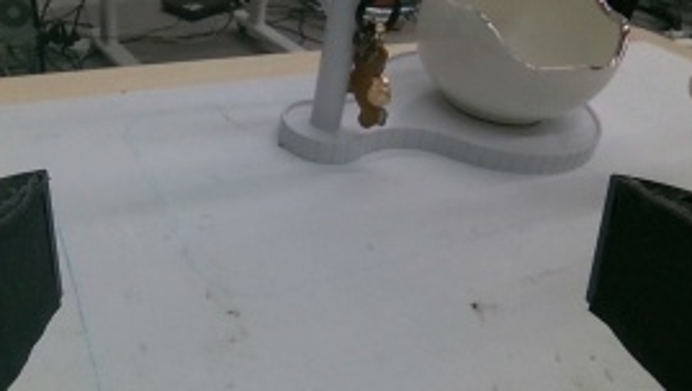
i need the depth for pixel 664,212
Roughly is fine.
Around 8 cm.
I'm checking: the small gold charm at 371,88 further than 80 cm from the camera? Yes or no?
No.
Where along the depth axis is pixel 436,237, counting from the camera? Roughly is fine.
Around 31 cm.
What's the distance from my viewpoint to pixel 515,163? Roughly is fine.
Around 38 cm.
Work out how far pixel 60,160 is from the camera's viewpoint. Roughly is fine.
Around 30 cm.
